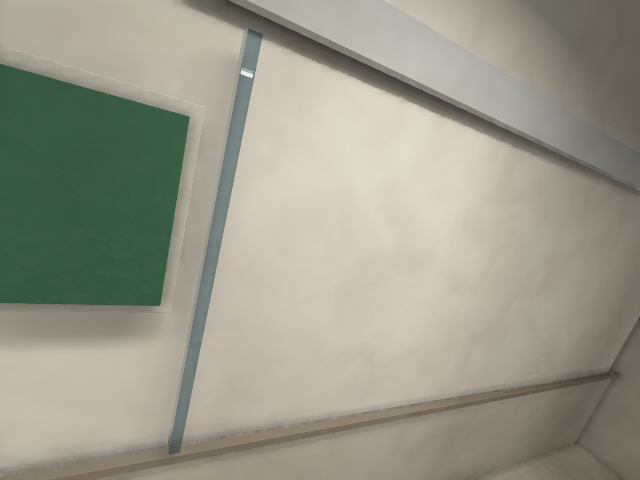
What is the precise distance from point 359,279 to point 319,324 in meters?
0.27

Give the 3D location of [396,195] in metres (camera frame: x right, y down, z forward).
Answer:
(0.326, -0.190, 1.390)

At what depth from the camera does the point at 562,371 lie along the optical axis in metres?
2.77

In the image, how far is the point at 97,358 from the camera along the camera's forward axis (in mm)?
1096

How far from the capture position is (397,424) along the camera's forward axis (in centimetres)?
189.9

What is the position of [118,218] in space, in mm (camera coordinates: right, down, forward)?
(-523, -56, 847)

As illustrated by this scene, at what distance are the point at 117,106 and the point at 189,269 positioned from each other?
0.55 metres

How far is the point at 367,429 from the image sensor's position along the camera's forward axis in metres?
1.79

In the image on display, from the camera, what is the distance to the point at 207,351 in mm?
1263

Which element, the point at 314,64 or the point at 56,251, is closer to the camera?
the point at 56,251

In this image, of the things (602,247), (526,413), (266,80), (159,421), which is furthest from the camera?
(526,413)

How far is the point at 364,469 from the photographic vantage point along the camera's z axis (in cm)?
191.4

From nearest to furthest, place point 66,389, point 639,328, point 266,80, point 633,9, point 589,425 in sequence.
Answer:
point 266,80 < point 66,389 < point 633,9 < point 639,328 < point 589,425

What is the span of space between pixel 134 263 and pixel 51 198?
242mm

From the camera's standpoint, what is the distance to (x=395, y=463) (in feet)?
6.69

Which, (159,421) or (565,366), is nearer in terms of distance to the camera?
(159,421)

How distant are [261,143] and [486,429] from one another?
260.9 cm

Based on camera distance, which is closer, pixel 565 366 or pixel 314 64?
pixel 314 64

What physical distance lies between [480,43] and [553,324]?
208.8cm

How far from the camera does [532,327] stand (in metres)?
2.29

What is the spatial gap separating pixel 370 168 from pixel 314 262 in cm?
43.8

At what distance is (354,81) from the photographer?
1.14 meters

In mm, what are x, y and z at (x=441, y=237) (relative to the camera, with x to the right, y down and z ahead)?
(594, -12, 1593)
